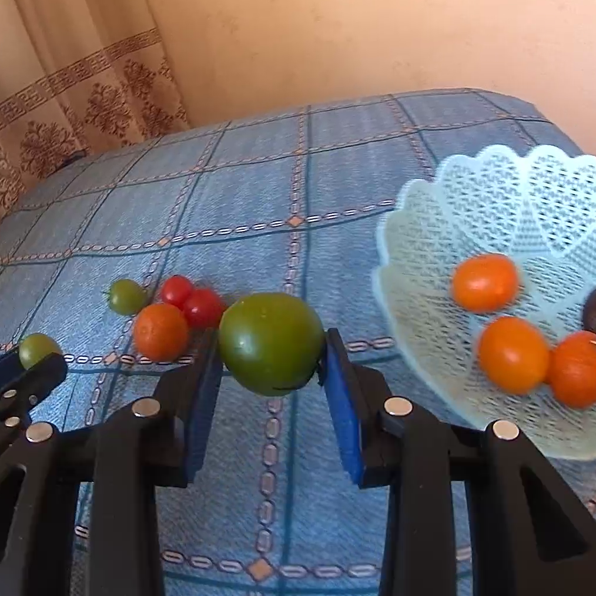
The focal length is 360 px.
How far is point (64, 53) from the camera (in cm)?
62.6
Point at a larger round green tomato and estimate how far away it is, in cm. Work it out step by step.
Pixel: (271, 340)
Edges: (219, 345), (322, 345)
Size in the image = 322 - 219 = 103 px
Real size ≈ 3.2 cm
Depth = focal length × real size / size in the image = 360 × 3.2 / 103 = 11.2 cm
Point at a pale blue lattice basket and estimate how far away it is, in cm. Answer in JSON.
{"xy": [574, 228], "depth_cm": 18.8}
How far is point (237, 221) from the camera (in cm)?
32.5
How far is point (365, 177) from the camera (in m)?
0.322
